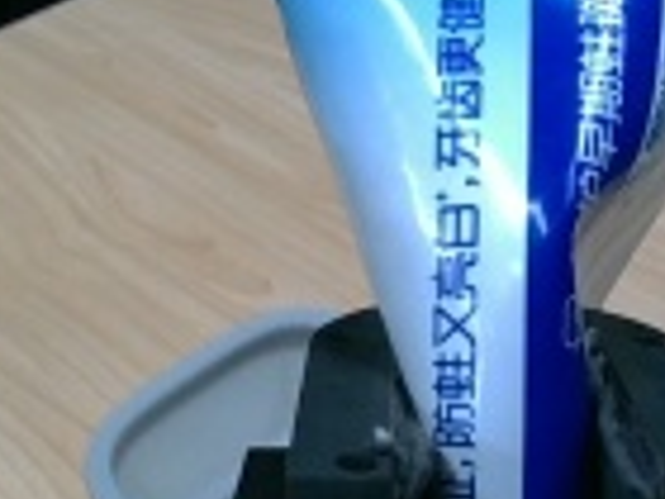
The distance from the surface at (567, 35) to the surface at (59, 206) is 16.8 in.
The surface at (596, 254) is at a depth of 3.5 in.
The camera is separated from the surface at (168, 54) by 22.8 in.
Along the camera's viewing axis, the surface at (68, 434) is 15.0 in out.
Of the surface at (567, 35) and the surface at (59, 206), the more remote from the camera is the surface at (59, 206).
